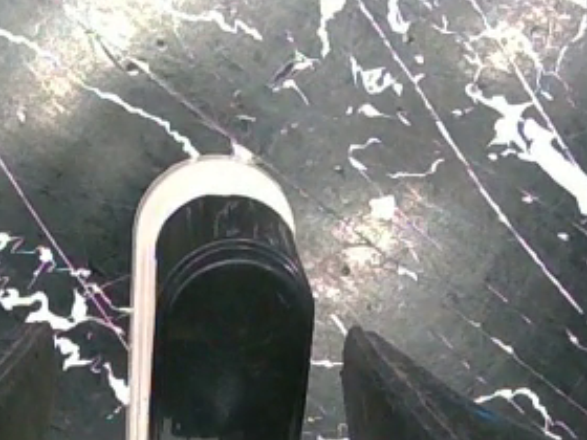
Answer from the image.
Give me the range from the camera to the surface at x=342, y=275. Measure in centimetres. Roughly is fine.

20

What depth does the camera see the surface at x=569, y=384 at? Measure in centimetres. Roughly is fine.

22

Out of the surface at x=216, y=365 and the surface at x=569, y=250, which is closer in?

surface at x=216, y=365

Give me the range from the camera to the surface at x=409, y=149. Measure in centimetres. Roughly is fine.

20

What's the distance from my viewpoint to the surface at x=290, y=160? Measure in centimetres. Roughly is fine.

19

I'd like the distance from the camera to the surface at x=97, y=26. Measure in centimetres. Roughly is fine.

18

